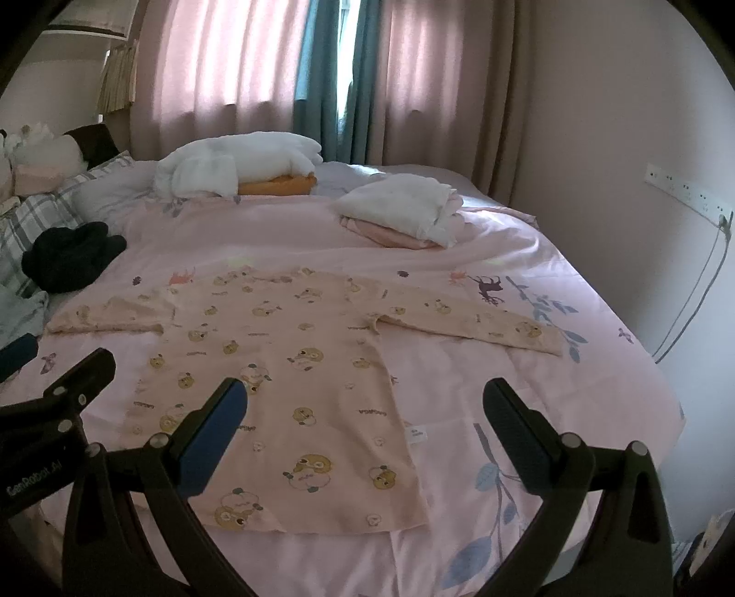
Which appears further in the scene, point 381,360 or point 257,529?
point 381,360

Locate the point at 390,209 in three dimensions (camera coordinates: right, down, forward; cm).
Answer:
(5.2, -21.9, 66.0)

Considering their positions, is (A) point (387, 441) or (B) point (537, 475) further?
(A) point (387, 441)

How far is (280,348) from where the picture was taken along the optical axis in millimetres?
395

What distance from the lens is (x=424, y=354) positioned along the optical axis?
1.363 feet

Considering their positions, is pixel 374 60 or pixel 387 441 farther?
pixel 374 60

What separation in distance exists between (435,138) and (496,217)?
754 millimetres

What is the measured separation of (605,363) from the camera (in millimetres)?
415

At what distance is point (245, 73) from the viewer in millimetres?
1002

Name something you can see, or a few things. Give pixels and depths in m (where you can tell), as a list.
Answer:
- small white label (417, 436): 0.300 m
- wall (643, 137)

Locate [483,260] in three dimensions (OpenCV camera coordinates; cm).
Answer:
(29.2, -10.0, 67.5)

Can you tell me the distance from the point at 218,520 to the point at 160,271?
1.846ft

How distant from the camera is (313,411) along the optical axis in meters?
0.31

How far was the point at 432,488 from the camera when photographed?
24.9 centimetres

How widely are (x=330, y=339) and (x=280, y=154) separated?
663 mm

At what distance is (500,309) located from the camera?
52.5cm

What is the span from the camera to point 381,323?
469 mm

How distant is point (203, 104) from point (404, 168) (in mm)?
1163
